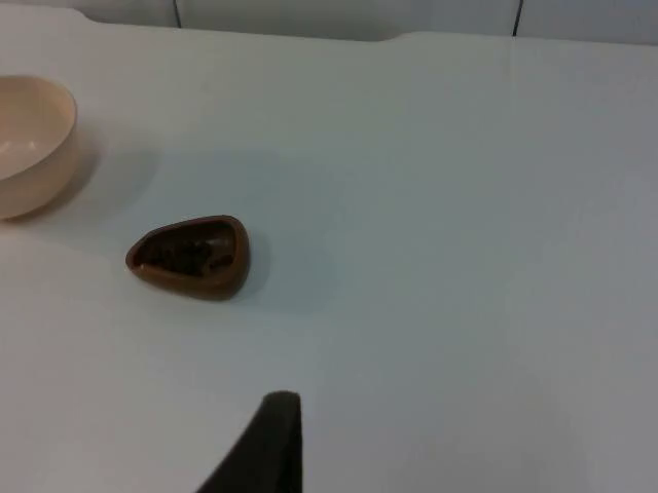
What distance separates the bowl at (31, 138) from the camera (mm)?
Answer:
Roughly 595 millimeters.
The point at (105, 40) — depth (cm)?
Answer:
Estimated at 72.6 centimeters.
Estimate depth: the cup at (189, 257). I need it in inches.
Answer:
Its depth is about 19.7 inches.
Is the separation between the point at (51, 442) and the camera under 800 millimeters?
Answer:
yes
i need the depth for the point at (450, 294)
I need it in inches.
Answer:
18.9 inches, roughly.
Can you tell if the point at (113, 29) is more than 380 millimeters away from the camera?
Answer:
yes
